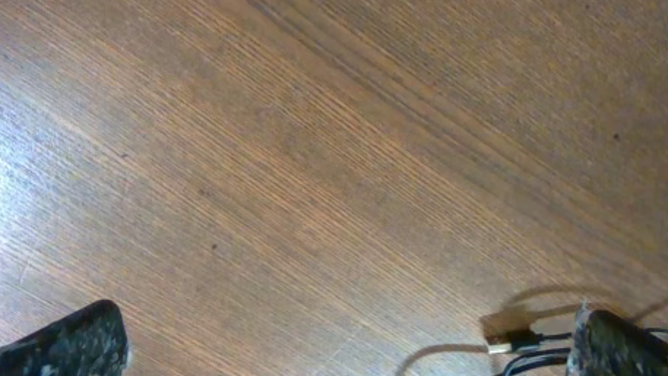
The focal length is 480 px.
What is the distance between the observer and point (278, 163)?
0.847ft

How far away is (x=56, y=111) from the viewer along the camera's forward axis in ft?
0.832

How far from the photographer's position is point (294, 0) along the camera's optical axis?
0.240m

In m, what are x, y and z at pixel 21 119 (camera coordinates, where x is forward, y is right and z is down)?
(0.254, -0.163, -0.036)

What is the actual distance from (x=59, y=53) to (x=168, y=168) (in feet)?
0.261

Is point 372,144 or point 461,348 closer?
point 372,144

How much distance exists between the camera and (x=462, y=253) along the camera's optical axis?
0.268m

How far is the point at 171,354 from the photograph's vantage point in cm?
28.2

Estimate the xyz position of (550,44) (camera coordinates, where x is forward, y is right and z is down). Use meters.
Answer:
(0.242, 0.116, -0.076)

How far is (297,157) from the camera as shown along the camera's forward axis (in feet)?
0.845

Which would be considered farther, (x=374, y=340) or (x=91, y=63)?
(x=374, y=340)

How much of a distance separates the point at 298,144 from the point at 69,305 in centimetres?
15.8

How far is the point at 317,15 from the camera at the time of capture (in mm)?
242

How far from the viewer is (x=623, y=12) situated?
238 mm

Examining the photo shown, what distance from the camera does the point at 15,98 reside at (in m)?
0.252

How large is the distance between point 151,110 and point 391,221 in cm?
14.1

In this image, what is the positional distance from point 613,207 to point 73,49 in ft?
0.997

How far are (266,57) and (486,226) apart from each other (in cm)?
15.1

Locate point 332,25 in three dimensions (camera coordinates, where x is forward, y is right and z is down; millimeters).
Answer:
(242, -1, -84)
